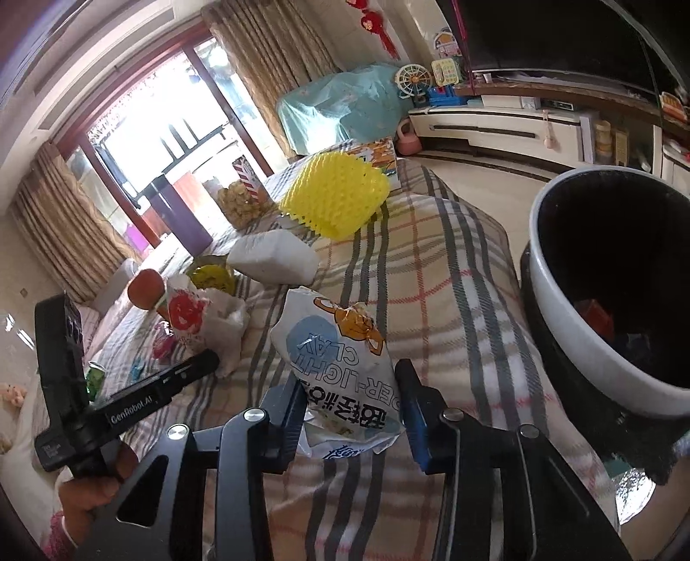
Which is nearer in depth, point (x=368, y=233) or point (x=461, y=107)? Answer: Pretty sure it's point (x=368, y=233).
Depth of point (x=300, y=86) from the viewer? A rough figure will do. Answer: Point (x=300, y=86) sits about 189 cm away.
Depth check: is point (x=330, y=200) in front of point (x=371, y=492) from the camera's point of view? Reply YES or NO. Answer: NO
Give the depth of point (x=412, y=319) relative to the camera. A rough figure will do. Answer: 15 cm or so.
is the camera less than 430 cm away from point (x=183, y=181)
Reply YES or NO. Answer: YES
Between point (x=461, y=107) and point (x=412, y=319), how far is it? A rough figure will do. Answer: 154 cm
What's the spatial distance between point (x=368, y=233) and point (x=300, y=86)? A rough figure will do. Answer: Close to 259 cm.
